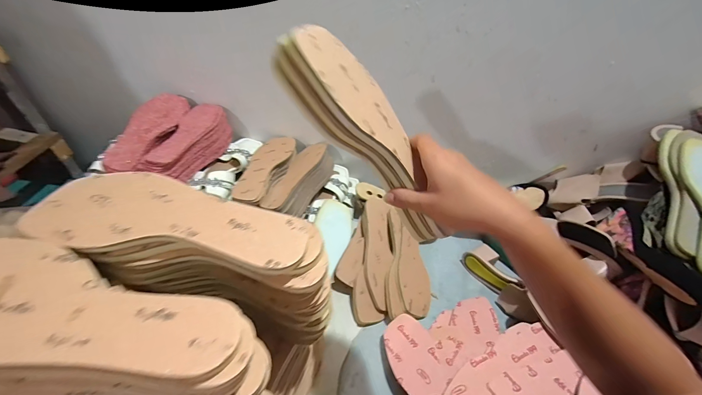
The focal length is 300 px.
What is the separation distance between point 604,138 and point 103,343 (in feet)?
2.84

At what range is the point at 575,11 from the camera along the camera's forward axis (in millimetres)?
728

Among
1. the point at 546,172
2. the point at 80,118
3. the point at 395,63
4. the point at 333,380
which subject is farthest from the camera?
the point at 80,118

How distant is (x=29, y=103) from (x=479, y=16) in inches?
46.56

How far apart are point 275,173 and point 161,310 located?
540 mm

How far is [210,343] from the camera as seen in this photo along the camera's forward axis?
19.2 cm

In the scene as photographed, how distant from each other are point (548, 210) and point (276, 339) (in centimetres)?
67.1

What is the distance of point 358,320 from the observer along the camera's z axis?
0.59 meters

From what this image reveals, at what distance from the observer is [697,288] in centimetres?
46.7

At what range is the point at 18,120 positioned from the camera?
0.85 meters

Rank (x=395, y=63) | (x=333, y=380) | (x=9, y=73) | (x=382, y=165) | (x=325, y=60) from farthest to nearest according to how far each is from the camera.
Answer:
(x=9, y=73)
(x=395, y=63)
(x=333, y=380)
(x=382, y=165)
(x=325, y=60)

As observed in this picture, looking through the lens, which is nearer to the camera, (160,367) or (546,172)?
(160,367)

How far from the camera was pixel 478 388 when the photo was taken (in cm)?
44.7

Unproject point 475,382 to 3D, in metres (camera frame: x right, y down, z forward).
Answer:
(0.187, 0.278, 0.454)

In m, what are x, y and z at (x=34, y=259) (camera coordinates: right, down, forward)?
(-0.236, 0.046, 0.225)

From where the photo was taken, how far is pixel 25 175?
95.7 centimetres

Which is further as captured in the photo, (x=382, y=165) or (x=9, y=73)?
(x=9, y=73)

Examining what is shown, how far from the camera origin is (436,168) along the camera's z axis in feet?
0.88

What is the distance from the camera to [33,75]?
82.4cm

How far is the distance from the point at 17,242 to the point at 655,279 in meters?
0.80

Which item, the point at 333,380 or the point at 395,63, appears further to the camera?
the point at 395,63

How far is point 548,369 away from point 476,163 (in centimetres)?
45.4

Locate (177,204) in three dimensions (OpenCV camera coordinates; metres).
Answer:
(-0.153, 0.006, 0.265)
